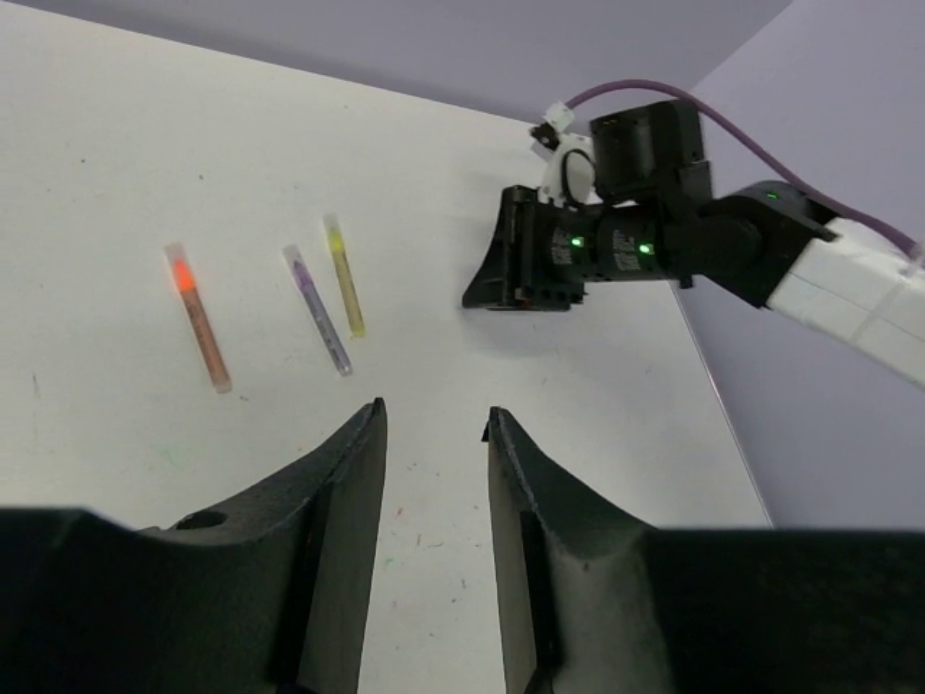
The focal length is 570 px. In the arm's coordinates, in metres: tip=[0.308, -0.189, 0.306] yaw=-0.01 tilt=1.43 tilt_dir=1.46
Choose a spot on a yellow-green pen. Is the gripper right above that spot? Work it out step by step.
Yellow-green pen: at (336, 242)
Going straight down, the gripper lands at: (209, 564)
Offset right in the picture: about 0.047 m
Offset up in the picture: about 0.282 m
Picture right, in the arm's axes = (cos(yaw), sin(yaw)) = (cos(-0.01), sin(-0.01)) = (1.000, -0.010)
Picture up, in the arm's axes = (-sin(yaw), cos(yaw)) = (0.010, 1.000)
Move = offset right * picture right + offset up * picture up = 0.047 * (1.000, -0.010) + 0.282 * (0.010, 1.000) = (0.050, 0.282) m
Goal = tip + move = (0.308, -0.189) + (0.050, 0.282) = (0.358, 0.093) m
Distance to move = sqrt(0.050^2 + 0.282^2) = 0.286 m
Lined up (within 0.02 m)? 0.286 >= 0.02, so no
